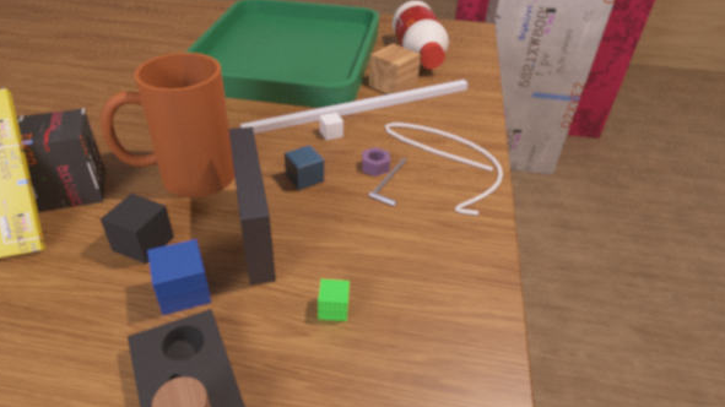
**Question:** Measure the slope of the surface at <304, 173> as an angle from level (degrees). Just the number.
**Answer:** 90

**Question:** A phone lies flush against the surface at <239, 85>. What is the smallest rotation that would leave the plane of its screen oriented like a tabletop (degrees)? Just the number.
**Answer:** 90

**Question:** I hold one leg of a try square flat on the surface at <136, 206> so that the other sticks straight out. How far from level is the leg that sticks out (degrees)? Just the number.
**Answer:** 90

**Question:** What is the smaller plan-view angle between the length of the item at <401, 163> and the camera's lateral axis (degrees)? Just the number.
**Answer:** 60

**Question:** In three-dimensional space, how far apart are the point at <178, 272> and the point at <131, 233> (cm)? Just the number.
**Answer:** 6.0

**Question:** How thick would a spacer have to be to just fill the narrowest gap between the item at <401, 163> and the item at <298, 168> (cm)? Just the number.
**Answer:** 4.6

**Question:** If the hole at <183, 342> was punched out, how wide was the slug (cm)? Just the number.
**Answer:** 2.7

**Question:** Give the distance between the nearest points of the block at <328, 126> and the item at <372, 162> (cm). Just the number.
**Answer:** 5.0

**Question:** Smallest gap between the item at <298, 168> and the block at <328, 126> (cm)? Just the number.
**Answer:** 5.1

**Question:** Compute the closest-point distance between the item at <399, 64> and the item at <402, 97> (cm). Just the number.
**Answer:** 0.5

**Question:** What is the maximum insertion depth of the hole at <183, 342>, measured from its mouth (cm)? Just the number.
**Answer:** 1.3

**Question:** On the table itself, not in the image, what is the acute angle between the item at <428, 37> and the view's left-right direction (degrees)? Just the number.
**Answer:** 81

